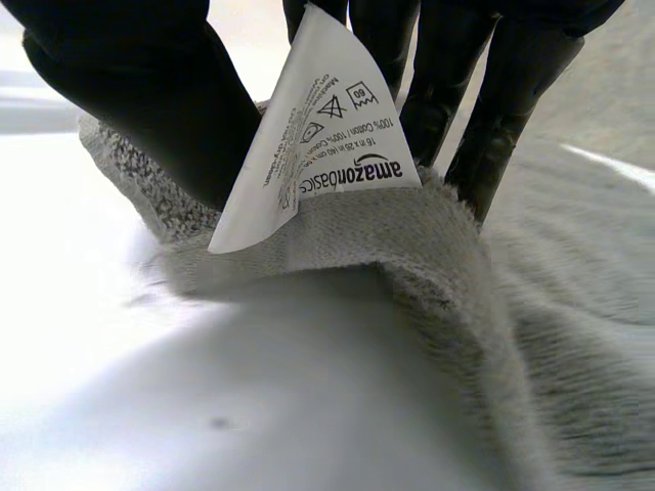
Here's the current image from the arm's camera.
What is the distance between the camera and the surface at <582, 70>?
60.1 centimetres
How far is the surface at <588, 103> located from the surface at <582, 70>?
5.1 centimetres
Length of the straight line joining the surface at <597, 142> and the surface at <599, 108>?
4.9 centimetres
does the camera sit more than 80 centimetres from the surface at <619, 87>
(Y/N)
N
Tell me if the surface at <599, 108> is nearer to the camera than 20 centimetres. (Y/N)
N
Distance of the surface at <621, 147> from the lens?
58.2 centimetres
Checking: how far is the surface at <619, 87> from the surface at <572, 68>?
7.4 centimetres
